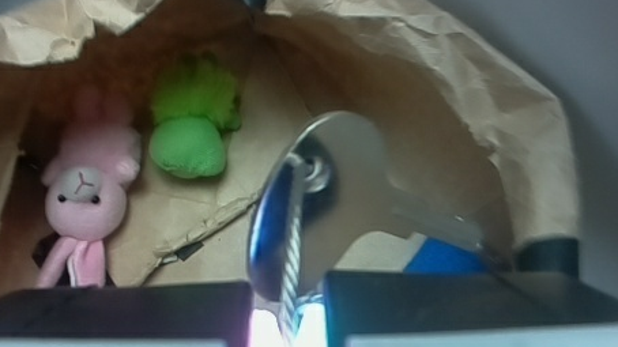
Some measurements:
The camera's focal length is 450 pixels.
Would pulling the green plush toy toward the pink plush rabbit mean dragging it to the right in the image? Format: JSON
=> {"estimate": "no"}
To bring the green plush toy horizontally closer to the pink plush rabbit, is moving it leftward in the image the wrong way? Format: JSON
=> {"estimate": "no"}
